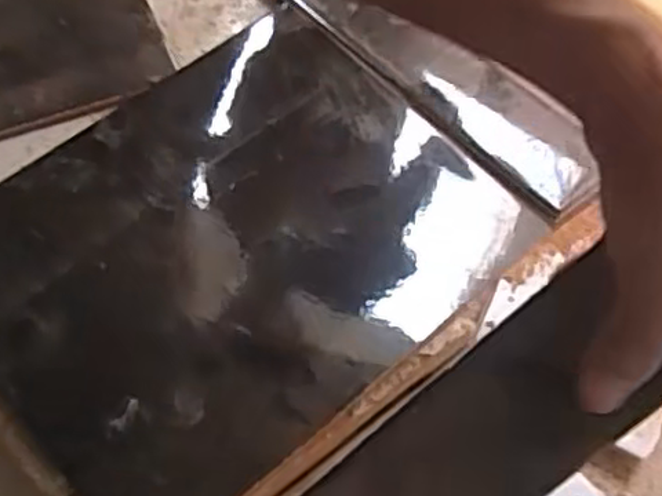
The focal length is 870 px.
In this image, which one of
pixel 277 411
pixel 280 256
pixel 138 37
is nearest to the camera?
pixel 277 411

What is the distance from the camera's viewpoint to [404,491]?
0.403m

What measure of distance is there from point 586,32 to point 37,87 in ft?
1.401

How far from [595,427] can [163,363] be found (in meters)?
0.210

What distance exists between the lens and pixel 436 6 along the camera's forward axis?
31.4 centimetres

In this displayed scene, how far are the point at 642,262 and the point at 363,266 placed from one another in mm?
183

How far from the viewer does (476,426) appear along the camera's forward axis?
0.397 m

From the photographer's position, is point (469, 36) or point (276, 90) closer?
point (469, 36)

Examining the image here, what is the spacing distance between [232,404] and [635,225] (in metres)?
0.211

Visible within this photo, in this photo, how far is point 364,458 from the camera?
1.358 ft

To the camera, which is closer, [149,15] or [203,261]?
[203,261]

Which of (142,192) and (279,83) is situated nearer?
(142,192)

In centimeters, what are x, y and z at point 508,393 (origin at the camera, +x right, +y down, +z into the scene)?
(7.7, 6.4, 39.3)

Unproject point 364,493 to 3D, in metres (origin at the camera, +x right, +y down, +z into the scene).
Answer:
(0.015, 0.115, 0.409)

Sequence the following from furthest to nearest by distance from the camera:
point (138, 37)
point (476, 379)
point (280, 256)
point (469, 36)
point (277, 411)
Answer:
point (138, 37) > point (280, 256) > point (277, 411) > point (476, 379) > point (469, 36)

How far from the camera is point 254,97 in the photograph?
21.21 inches

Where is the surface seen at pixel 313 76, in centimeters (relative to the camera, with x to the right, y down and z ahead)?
(-1.2, -10.8, 55.5)

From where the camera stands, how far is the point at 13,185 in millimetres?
488

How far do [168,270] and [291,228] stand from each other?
75 mm

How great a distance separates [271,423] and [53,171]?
0.195 m

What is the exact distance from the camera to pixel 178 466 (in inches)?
16.59

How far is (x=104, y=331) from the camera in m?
0.453

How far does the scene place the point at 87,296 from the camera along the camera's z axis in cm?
46.1
